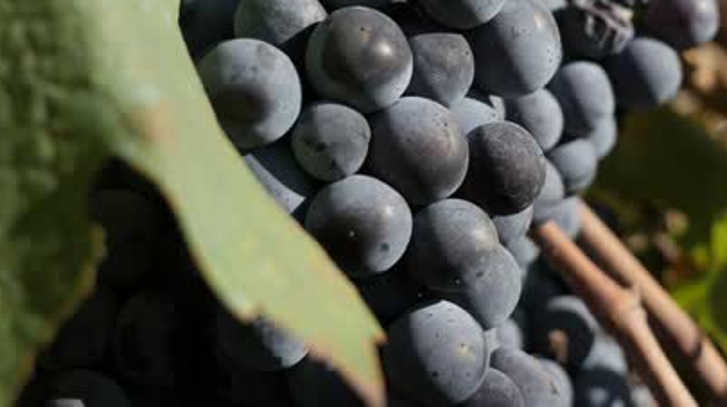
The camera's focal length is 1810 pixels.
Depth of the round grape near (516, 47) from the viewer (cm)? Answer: 24.8 cm
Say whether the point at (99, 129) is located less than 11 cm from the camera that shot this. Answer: no
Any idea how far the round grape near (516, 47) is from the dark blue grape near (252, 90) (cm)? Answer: 4.0 cm
